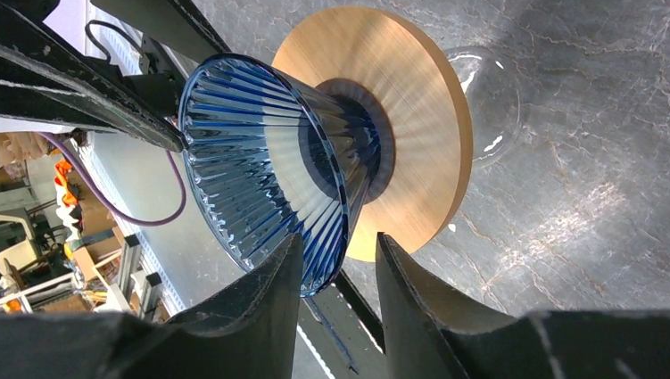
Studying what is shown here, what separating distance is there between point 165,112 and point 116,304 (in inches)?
28.60

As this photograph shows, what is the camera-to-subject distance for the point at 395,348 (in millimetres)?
93

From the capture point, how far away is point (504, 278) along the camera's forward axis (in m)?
0.30

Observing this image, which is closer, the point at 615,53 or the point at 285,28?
the point at 615,53

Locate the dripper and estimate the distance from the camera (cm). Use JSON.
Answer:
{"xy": [261, 160], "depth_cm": 18.6}

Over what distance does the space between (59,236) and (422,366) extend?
213.99 inches

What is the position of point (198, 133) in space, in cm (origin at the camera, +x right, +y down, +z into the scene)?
(-5.9, -2.4, 16.7)

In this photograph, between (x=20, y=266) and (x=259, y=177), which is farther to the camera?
(x=20, y=266)

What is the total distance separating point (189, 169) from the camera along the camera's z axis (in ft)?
0.56

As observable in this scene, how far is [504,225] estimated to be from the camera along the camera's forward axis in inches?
11.47

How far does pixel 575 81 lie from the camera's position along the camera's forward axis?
234mm

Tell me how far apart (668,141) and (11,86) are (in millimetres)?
312

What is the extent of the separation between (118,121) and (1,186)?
6192 millimetres

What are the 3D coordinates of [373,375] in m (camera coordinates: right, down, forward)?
(0.045, 0.220, 0.447)

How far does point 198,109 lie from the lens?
0.16 metres

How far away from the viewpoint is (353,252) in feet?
0.65

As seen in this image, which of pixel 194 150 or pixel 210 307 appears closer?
pixel 210 307

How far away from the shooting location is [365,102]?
168mm
